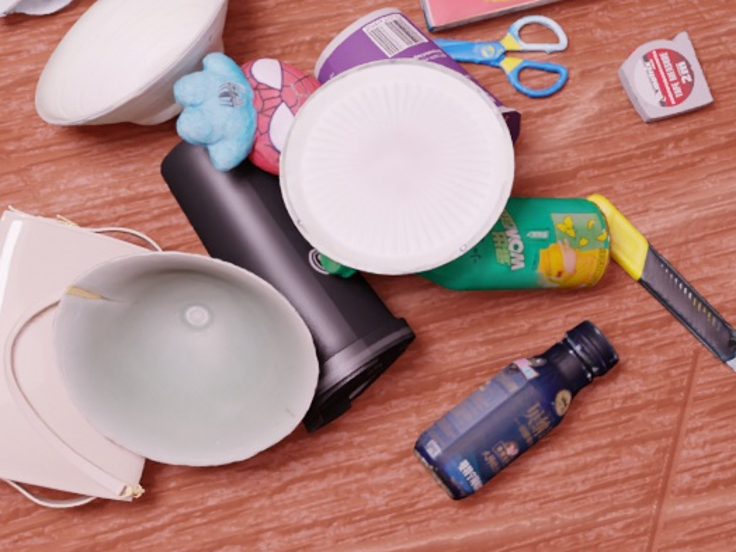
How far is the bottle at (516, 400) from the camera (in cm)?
93.2
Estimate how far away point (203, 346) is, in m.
0.831
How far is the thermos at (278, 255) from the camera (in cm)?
92.7
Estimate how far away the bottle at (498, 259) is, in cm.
91.4
